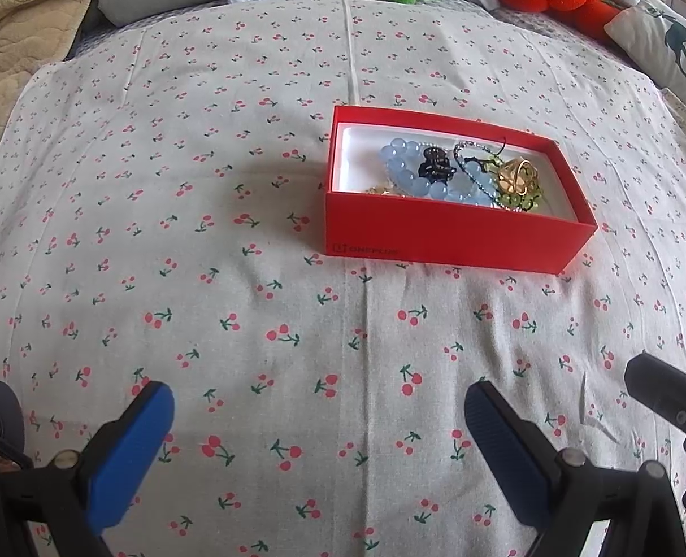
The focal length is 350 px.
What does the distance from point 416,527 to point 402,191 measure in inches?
7.54

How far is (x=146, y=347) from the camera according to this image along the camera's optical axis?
18.4 centimetres

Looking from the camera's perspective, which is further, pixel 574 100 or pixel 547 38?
pixel 547 38

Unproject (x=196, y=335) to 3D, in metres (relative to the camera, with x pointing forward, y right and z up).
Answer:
(0.190, -0.086, -0.033)

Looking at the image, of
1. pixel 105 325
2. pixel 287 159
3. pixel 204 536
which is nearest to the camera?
pixel 204 536

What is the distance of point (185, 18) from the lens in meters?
0.358

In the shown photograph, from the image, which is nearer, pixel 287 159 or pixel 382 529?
pixel 382 529

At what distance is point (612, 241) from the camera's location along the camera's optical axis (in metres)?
0.242

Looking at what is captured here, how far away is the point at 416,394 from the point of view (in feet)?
0.588

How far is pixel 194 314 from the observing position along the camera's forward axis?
19.6cm

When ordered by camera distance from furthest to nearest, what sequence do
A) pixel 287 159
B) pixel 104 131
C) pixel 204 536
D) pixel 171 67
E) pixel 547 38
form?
pixel 547 38 > pixel 171 67 > pixel 104 131 > pixel 287 159 > pixel 204 536

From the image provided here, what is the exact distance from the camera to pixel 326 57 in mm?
355

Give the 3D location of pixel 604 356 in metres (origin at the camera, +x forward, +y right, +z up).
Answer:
(0.190, 0.186, -0.053)

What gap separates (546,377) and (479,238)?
0.097 meters

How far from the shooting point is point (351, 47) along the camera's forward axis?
36.1 cm

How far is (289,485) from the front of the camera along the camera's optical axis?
0.148 meters

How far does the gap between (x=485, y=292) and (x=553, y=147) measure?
138 mm

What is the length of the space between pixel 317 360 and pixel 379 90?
27.2 cm

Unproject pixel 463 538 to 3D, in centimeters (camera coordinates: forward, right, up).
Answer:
(13.3, 6.5, -13.1)

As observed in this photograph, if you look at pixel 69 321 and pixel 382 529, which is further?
pixel 69 321

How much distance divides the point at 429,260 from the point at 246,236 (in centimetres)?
12.1

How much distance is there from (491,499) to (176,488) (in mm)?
166

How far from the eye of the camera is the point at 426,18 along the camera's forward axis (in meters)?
0.376
